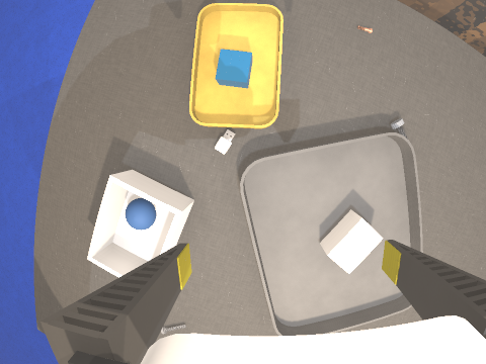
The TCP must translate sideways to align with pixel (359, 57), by one hundred nineteen millimetres right.
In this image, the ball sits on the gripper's left.
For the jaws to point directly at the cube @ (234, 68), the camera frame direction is up.
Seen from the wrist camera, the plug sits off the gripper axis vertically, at fifty-four millimetres up.
